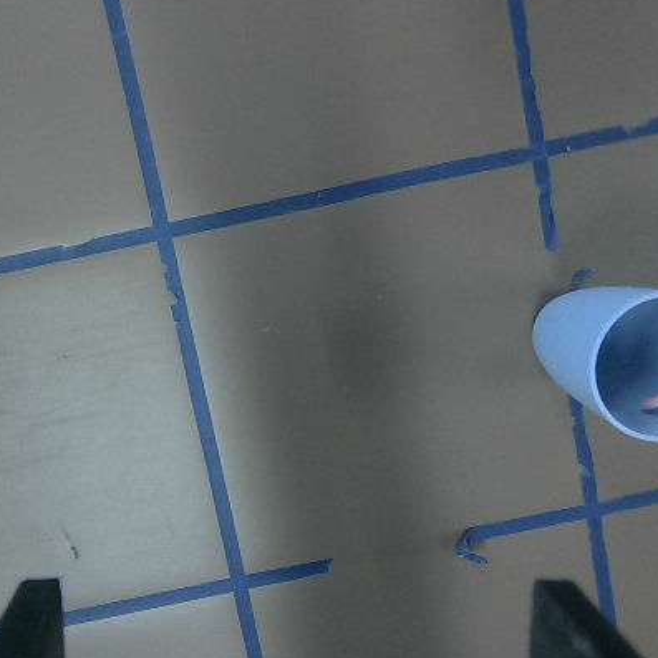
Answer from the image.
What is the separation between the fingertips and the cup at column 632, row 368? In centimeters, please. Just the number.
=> 39.3
